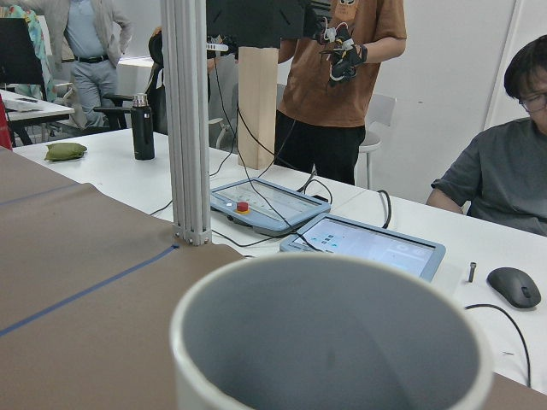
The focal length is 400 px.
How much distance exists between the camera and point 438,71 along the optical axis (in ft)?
7.031

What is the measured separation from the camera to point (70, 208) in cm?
78.0

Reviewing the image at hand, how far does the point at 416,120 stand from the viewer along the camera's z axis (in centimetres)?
228.7

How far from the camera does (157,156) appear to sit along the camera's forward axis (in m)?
1.467

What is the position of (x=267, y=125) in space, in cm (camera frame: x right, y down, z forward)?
(-2.3, -26.8, 135.9)

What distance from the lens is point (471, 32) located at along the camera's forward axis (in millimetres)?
1996

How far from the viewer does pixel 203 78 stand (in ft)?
1.846

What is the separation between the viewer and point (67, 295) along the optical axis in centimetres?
52.9

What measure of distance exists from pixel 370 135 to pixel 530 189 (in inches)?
41.88

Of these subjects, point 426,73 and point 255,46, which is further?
point 426,73

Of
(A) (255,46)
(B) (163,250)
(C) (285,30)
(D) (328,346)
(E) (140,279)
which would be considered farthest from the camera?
(A) (255,46)

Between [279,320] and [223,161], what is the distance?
132.2cm

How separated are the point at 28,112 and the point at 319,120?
1.647 meters

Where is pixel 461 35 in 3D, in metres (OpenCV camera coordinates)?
(0.958, -0.865, 2.026)

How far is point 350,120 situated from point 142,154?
814mm

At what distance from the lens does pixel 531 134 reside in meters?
1.135

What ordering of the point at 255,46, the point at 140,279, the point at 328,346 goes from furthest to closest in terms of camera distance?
the point at 255,46 > the point at 140,279 > the point at 328,346

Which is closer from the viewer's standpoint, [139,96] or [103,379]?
[103,379]

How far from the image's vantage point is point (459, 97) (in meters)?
2.122

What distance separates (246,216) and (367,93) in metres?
0.916

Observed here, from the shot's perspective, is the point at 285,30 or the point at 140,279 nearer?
the point at 140,279

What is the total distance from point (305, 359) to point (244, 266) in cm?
4.9

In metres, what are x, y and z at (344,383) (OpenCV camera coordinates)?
(0.027, 0.071, 0.155)
